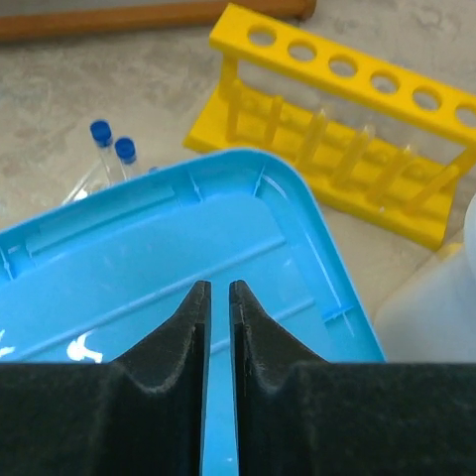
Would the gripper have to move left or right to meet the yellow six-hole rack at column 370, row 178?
right
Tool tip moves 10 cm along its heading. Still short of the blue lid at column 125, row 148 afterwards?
yep
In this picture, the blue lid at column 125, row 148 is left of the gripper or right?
left
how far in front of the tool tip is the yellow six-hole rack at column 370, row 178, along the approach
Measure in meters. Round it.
0.19 m
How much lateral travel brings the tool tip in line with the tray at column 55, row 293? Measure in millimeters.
left 92 mm
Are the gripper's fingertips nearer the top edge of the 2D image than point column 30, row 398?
yep
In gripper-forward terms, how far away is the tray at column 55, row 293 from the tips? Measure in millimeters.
45 mm
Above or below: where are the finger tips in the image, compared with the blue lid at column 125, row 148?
below
